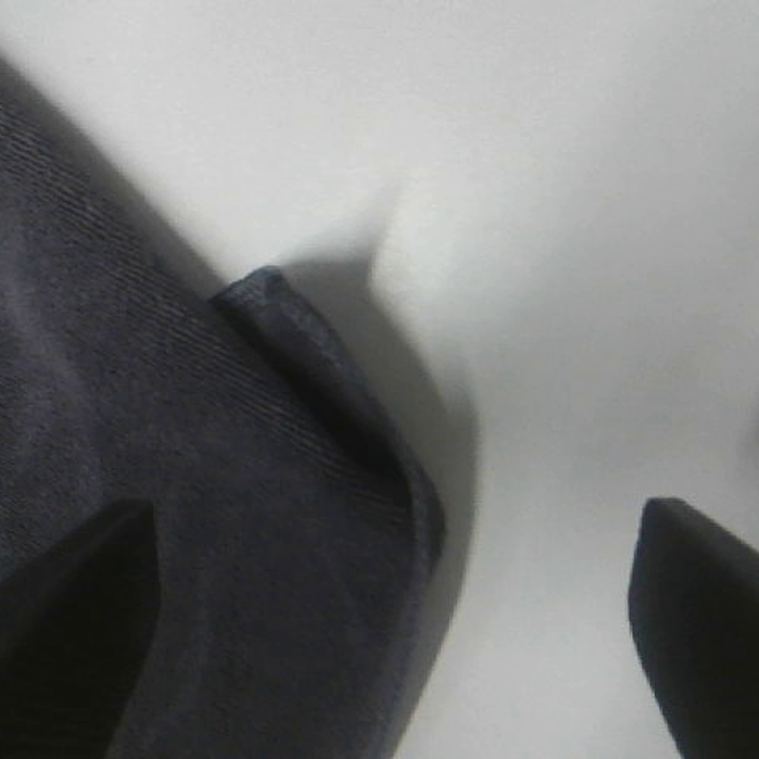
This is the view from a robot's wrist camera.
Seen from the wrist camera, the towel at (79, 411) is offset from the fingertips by 8 centimetres left.
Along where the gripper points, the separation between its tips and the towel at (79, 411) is 8 centimetres.
